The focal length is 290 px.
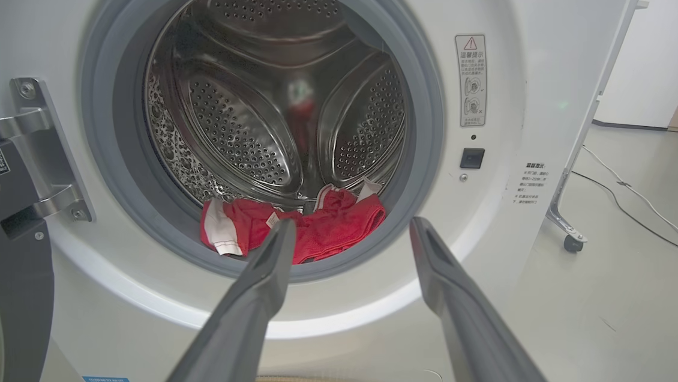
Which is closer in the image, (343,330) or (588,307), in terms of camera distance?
(343,330)

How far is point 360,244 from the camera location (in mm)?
315

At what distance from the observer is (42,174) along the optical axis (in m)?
0.270

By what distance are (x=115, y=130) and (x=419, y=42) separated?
11.04 inches

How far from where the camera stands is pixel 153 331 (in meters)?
0.350

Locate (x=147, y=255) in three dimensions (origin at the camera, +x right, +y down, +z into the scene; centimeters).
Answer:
(-21.3, 7.2, 32.5)

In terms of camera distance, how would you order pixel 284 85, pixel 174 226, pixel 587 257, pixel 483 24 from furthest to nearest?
1. pixel 587 257
2. pixel 284 85
3. pixel 174 226
4. pixel 483 24

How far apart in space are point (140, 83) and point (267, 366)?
1.265 ft

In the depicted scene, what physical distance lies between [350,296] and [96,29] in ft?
1.133

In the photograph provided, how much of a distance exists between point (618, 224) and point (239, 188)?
143.4 centimetres

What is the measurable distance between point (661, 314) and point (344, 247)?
1.005m

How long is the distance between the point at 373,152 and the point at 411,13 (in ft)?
1.476

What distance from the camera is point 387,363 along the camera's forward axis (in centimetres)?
42.2

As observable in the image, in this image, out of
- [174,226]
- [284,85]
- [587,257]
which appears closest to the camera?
[174,226]

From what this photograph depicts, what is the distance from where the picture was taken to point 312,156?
67.3cm

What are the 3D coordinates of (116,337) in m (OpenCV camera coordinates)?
(-0.276, 0.181, 0.353)

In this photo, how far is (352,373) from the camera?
1.429 ft

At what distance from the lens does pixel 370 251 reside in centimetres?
32.0

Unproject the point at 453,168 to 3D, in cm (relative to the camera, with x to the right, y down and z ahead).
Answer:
(11.0, -2.1, 27.5)

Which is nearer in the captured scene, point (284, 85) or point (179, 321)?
point (179, 321)

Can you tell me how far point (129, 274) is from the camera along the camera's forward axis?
1.095 feet

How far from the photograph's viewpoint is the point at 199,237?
340mm

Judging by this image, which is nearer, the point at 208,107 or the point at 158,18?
the point at 158,18
